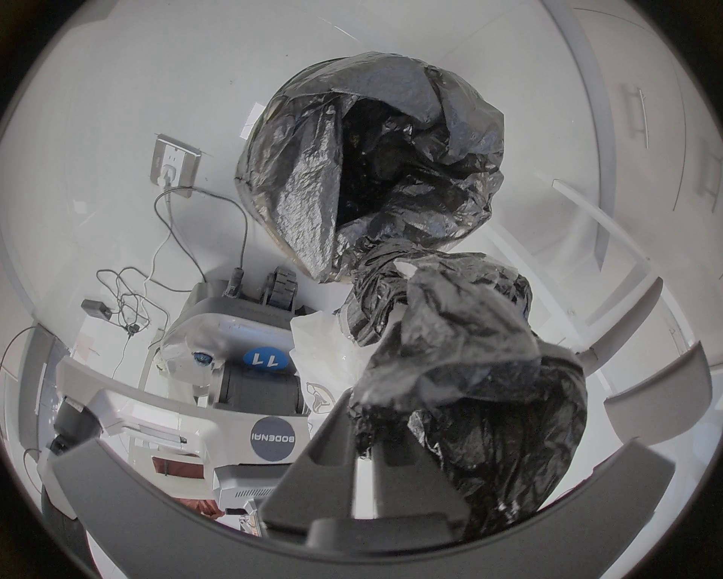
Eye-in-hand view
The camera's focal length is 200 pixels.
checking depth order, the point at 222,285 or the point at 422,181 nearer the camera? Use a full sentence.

In the comparison between the point at 222,285 and the point at 422,181, the closer to the camera is the point at 422,181.

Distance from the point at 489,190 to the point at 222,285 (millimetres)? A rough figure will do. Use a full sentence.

The segment joining the point at 222,285 and the point at 489,190 has a length of 572 millimetres.

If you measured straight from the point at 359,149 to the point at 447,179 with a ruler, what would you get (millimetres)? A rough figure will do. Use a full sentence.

A straight line from the point at 359,149 to the point at 447,179 would be 127 millimetres long.

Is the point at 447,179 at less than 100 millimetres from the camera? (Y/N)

N.

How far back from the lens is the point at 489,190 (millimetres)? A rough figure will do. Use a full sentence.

In this image, the depth of the point at 489,190 is roughly 164 millimetres.

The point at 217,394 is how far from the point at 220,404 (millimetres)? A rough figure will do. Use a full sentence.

The direct distance between the point at 220,404 and the point at 217,394 works out to 21 millimetres.

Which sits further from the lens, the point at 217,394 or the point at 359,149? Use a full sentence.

As for the point at 359,149 and the point at 217,394, the farther away is the point at 217,394.

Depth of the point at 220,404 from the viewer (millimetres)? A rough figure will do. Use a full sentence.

The estimated depth of the point at 220,404 from the camera is 261 millimetres.

